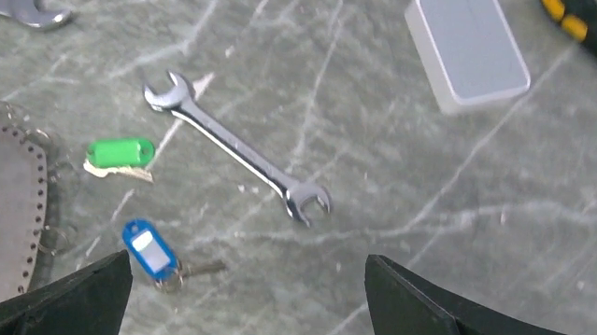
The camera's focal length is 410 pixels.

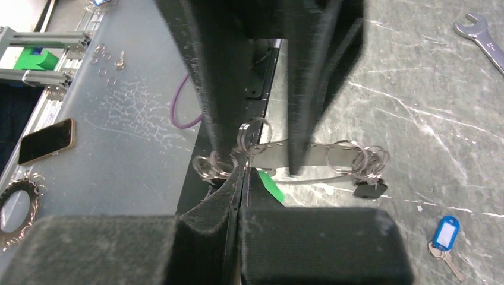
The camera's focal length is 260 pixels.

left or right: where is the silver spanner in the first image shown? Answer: left
